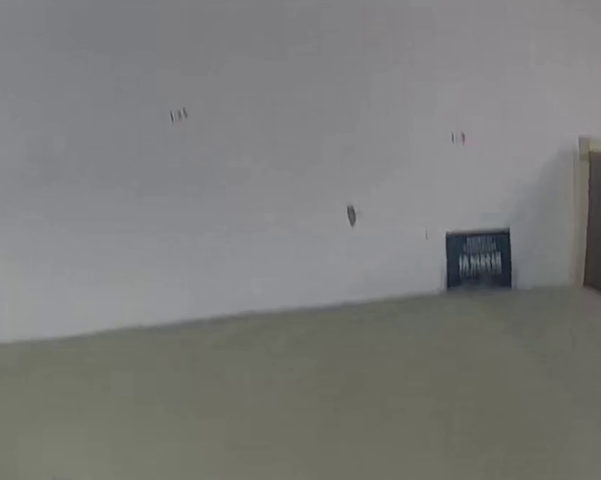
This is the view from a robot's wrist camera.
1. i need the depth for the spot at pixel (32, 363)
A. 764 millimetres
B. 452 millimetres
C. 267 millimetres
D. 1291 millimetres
A
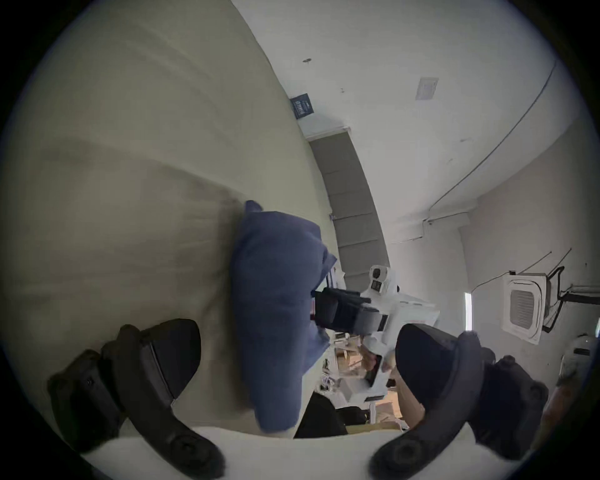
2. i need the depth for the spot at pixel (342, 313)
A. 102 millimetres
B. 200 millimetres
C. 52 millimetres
B
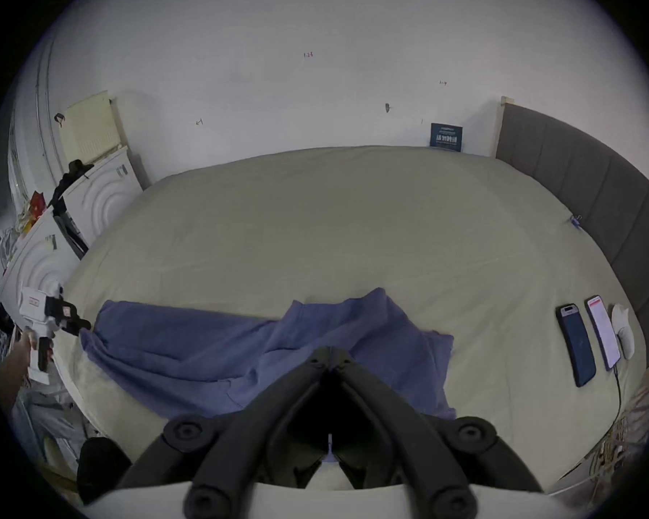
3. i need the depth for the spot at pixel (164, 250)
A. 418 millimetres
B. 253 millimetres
A
